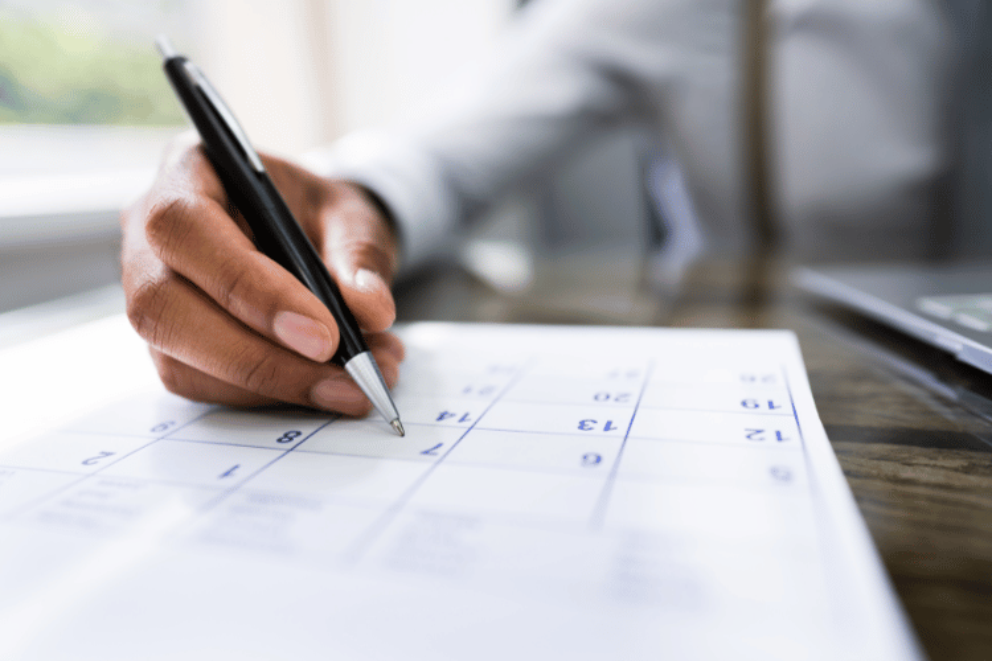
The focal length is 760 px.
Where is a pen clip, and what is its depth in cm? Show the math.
Position in the image: (225, 115)
Edges: (188, 61), (263, 172)
Apparent size = sqrt((263 - 188)^2 + (172 - 61)^2) = 134 px
True size: about 4.0 cm
Depth = focal length * true size / apparent size = 760 * 4.0 / 134 = 22.7 cm
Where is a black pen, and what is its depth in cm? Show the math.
Position in the image: (273, 220)
Edges: (162, 37), (404, 434)
Apparent size = sqrt((404 - 162)^2 + (434 - 37)^2) = 465 px
True size: about 12.8 cm
Depth = focal length * true size / apparent size = 760 * 12.8 / 465 = 20.9 cm
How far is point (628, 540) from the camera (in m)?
0.137
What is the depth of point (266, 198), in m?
0.210
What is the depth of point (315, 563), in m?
0.135
